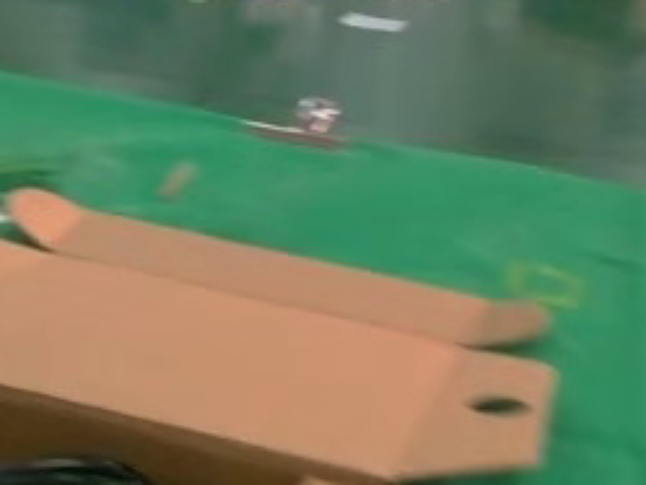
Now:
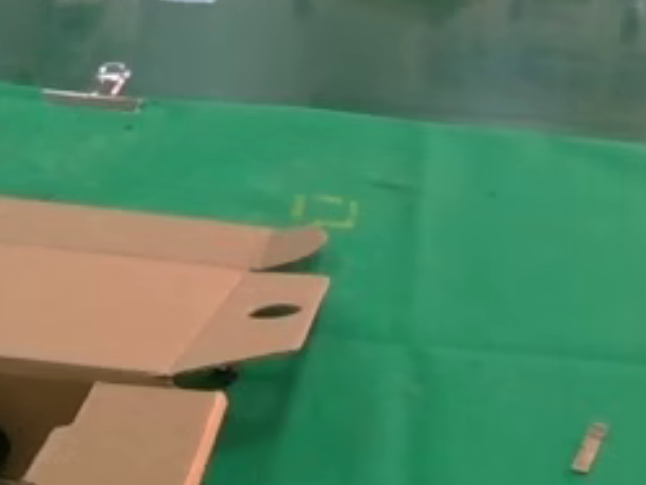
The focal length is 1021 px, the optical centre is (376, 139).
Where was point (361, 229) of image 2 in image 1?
[583, 309]
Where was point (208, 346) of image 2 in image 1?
[429, 444]
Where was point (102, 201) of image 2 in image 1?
[304, 249]
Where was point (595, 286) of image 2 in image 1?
out of view
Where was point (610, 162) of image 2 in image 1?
out of view
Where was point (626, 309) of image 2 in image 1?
out of view
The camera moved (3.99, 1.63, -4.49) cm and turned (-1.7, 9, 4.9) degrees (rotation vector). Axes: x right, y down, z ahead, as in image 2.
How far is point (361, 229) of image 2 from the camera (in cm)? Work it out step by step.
Match in image 1: (583, 309)
Lens distortion: small
Without the rotation = (583, 309) rotated by (1.7, -9, -4.9) degrees = (432, 264)
Disparity in x = 432 - 361 = 71 px
Pixels from centre = 432 - 376 = 56 px
Depth = (focal length * move right - pixels from centre * move ahead) / disparity = (1021 * 3.99 - 56 * (-4.49)) / 71 = (4073.79 - (-251.44)) / 71 = 4325.23 / 71 = 60.9 cm
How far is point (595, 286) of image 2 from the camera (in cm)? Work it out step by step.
Match in image 1: out of view, so can't triangulate
Estimated depth ~ 57.0 cm
